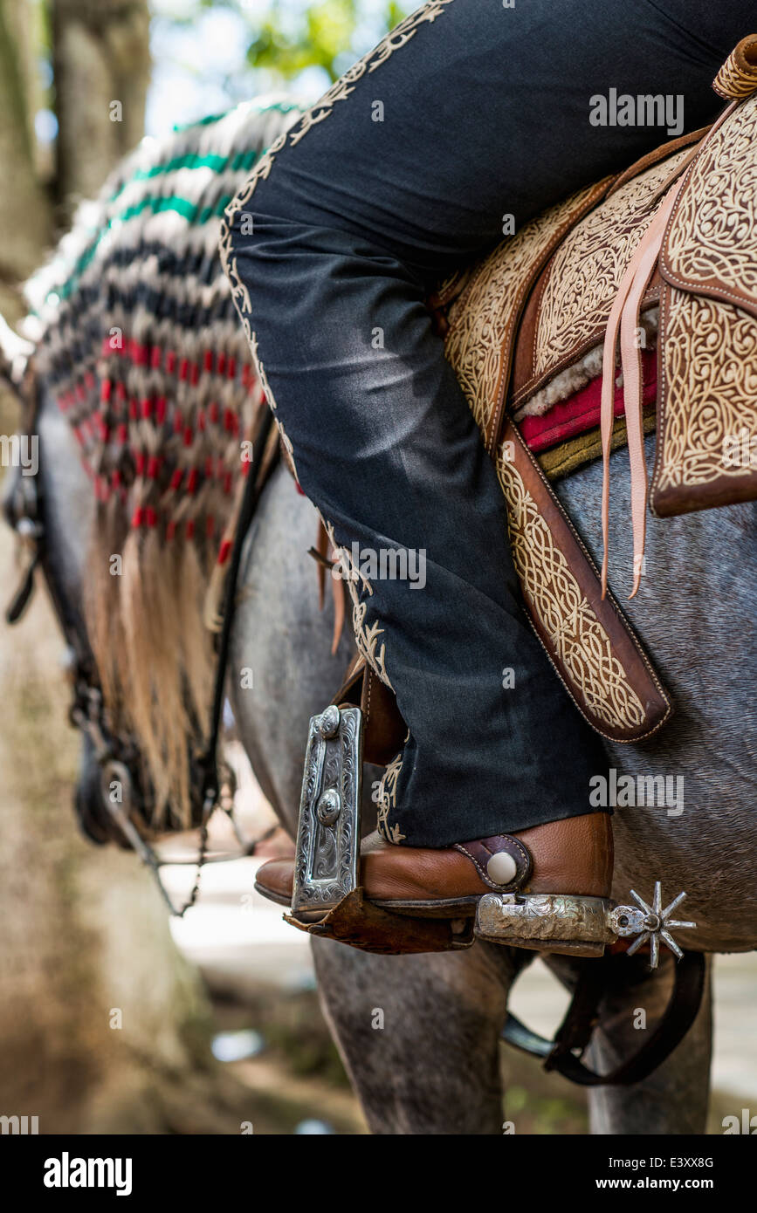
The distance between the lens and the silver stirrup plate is 1.4 m.
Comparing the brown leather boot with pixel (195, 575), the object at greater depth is pixel (195, 575).
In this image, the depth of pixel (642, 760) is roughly 1.3 m.
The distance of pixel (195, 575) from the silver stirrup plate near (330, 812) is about 0.6 m.
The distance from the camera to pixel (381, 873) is 1.3 m.
